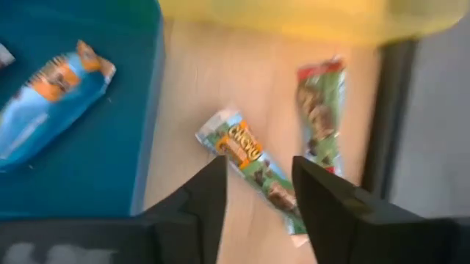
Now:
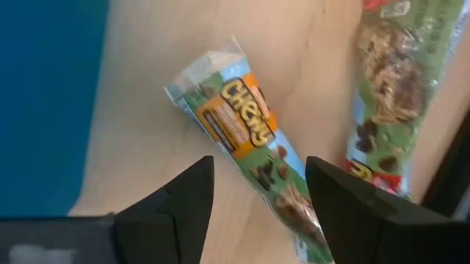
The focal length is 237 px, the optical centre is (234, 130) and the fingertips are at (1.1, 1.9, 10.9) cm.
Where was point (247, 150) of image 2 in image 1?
[246, 164]
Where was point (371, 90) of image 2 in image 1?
[309, 121]
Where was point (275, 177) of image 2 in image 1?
[265, 177]
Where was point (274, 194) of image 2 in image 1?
[266, 188]
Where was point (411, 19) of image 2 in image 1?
[320, 84]
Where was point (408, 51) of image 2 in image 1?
[323, 100]
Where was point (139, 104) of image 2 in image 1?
[179, 146]
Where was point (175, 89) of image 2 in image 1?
[202, 134]
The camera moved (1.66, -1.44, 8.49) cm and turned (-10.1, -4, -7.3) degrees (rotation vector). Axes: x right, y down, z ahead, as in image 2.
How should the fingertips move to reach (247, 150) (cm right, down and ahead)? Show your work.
Match in image 1: (246, 164)
Lens distortion: small
Without the rotation = (246, 164) rotated by (10.1, 4, 7.3) degrees = (261, 124)
Parallax in y = 124 - 150 = -26 px
Pixels from centre = 124 - 130 = -6 px
Depth = (focal length · move down - pixels from centre · move ahead) / parallax = (237 · (-1.44) - (-6) · 8.49) / (-26) = (-341.28 - (-50.94)) / (-26) = -290.34 / (-26) = 11.2 cm
Right of the camera = (x - centre x) · depth / focal length = (247 - 234) · 11.2 / 237 = 0.6 cm
Down from the camera = (y - centre y) · depth / focal length = (150 - 130) · 11.2 / 237 = 0.9 cm
Offset = (right, down, depth) - fingertips = (0.6, 0.9, 11.2) - (1.1, 1.9, 10.9) = (-0.5, -1.0, 0.3) cm
Between the fingers? maybe
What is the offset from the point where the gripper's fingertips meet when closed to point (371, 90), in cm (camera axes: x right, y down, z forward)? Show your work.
Match in image 1: (309, 121)
Lens distortion: small
Without the rotation = (309, 121) rotated by (10.1, 4, 7.3) degrees = (333, 89)
Parallax in x = 333 - 371 = -38 px
Pixels from centre = 333 - 234 = 99 px
Depth = (focal length · move right - pixels from centre · move ahead) / parallax = (237 · 1.66 - 99 · 8.49) / (-38) = (393.42 - 840.51) / (-38) = -447.09 / (-38) = 11.8 cm
Right of the camera = (x - centre x) · depth / focal length = (371 - 234) · 11.8 / 237 = 6.8 cm
Down from the camera = (y - centre y) · depth / focal length = (90 - 130) · 11.8 / 237 = -2.0 cm
Offset = (right, down, depth) - fingertips = (6.8, -2.0, 11.8) - (1.1, 1.9, 10.9) = (5.7, -3.9, 0.9) cm
Between the fingers? no
